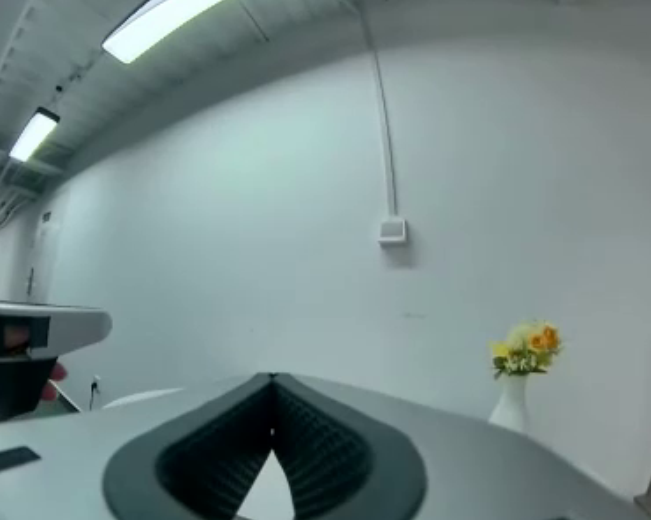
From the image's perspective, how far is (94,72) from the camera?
111.7cm

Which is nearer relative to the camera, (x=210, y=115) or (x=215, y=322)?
(x=215, y=322)

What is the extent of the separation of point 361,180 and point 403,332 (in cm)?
51.4

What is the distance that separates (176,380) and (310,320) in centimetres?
69.3

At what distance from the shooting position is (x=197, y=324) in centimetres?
101.8

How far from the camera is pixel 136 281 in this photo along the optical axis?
118.8 cm

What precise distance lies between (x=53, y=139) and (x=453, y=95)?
3.32 metres

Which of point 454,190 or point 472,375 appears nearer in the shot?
point 472,375

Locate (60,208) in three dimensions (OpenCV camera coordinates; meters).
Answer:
(-2.549, -0.471, 1.769)

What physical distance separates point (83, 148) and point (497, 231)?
3250 millimetres

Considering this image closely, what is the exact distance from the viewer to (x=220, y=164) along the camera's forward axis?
44.31 inches

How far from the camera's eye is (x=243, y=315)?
95.8 cm

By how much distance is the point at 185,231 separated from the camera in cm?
112.6

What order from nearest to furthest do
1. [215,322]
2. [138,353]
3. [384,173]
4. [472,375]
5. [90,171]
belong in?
[472,375] → [384,173] → [215,322] → [138,353] → [90,171]

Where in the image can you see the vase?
(509,401)

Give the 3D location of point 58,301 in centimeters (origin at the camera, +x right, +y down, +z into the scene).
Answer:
(-213.4, 39.6, 150.2)

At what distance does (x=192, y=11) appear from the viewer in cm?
71.8

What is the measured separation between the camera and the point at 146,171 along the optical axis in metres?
1.33
